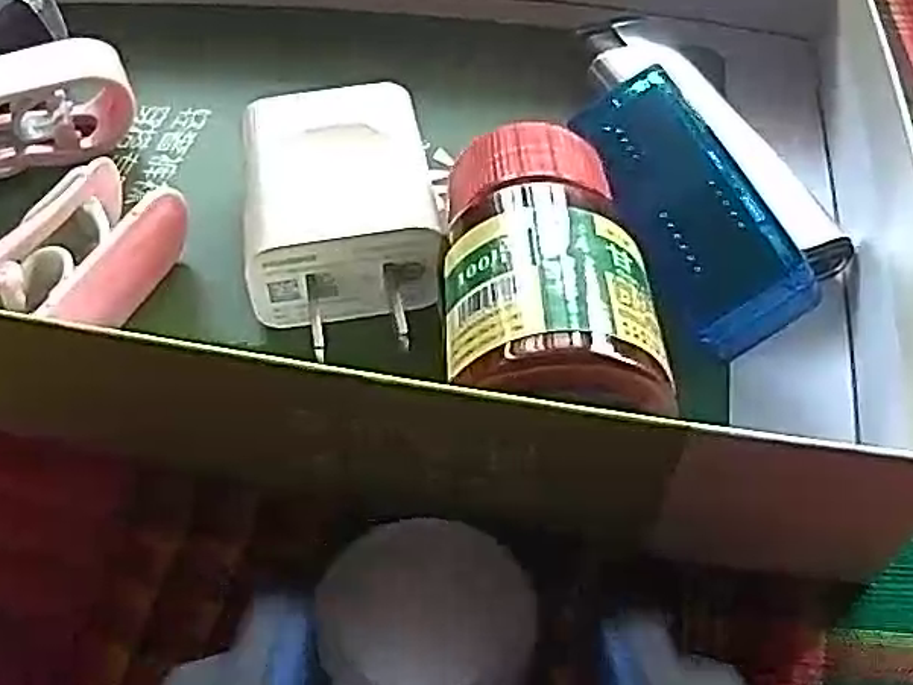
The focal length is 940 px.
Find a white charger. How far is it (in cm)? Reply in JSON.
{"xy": [342, 211], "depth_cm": 14.7}
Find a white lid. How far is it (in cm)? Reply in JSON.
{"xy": [427, 615], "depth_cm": 11.3}
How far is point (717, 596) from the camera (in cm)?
12.8
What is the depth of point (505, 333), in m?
0.12
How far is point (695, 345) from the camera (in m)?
0.15
